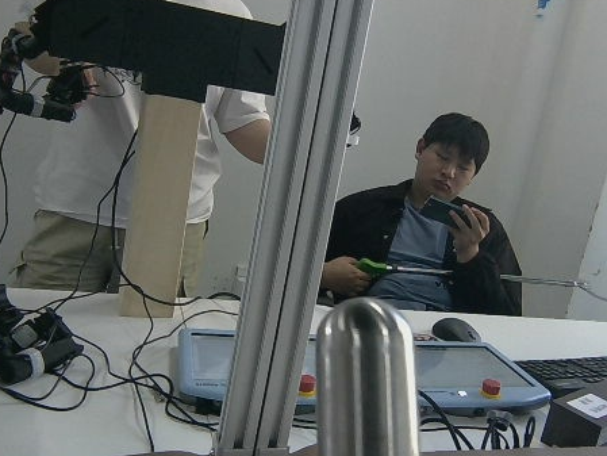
**Question:** Guess how far the point at (143, 23) is from the lens.
**Answer:** 1.009 meters

**Question:** Which one is closer up, the point at (148, 234) or the point at (441, 62)?
**Answer:** the point at (148, 234)

**Question:** Range to the point at (403, 399)?
**Answer:** 0.128 meters

**Question:** How far does the point at (385, 380) lie from the point of view of this shot?
**Answer:** 0.128 meters

**Question:** So how far away from us is the point at (426, 222) in this picture?
**Answer:** 1.718 meters

**Question:** What's the distance to the point at (606, 72) from the camera position?
**Answer:** 2.129 meters

**Question:** How far do you reckon the point at (441, 62) is from the point at (426, 222)?
**Answer:** 0.912 meters

